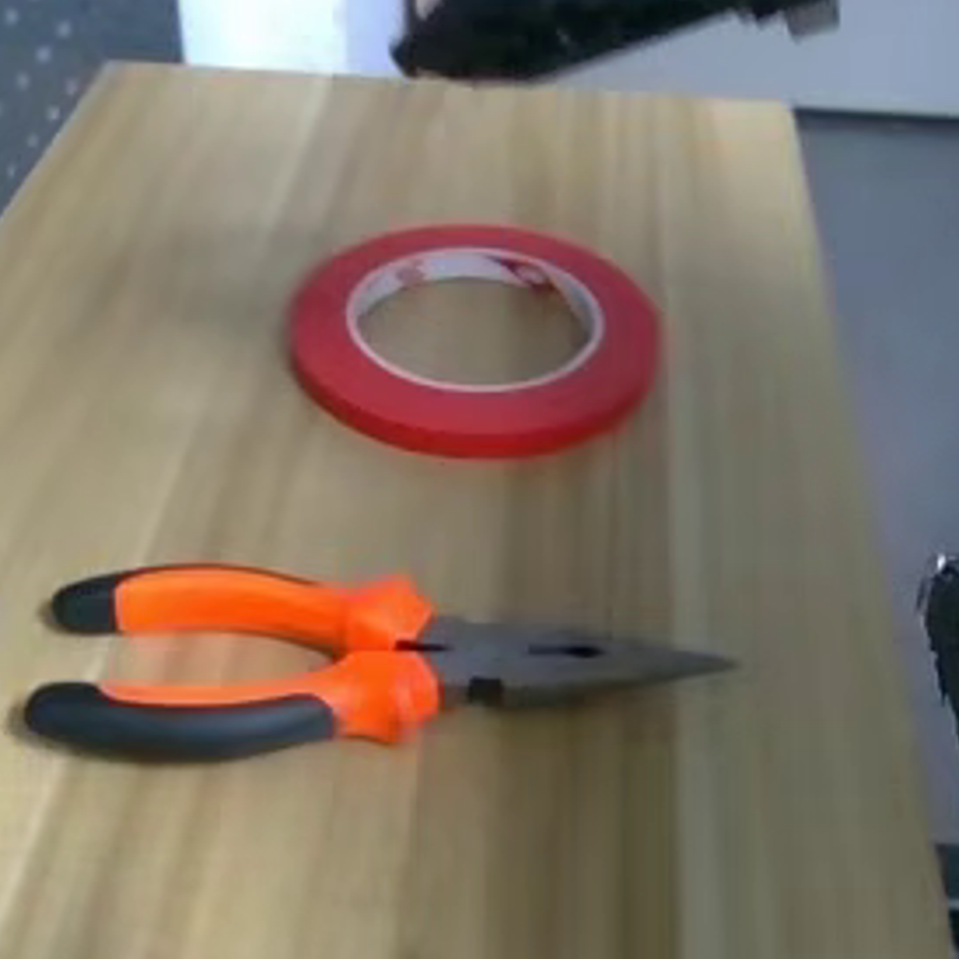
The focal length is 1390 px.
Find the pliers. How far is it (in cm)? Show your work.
Location: (407, 666)
Edge pixels: (379, 582), (379, 740)
Apparent span = 740 - 582 = 158 px
Actual span ≈ 3.9 cm
Distance from the camera = focal length * actual span / apparent span = 1390 * 3.9 / 158 = 34.3 cm
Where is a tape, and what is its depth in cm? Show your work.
Location: (460, 421)
Edge pixels: (292, 341), (656, 341)
Apparent span = 656 - 292 = 364 px
Actual span ≈ 11.1 cm
Distance from the camera = focal length * actual span / apparent span = 1390 * 11.1 / 364 = 42.4 cm
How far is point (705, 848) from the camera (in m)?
0.295
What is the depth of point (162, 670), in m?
0.337
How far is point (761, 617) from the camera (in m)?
0.345
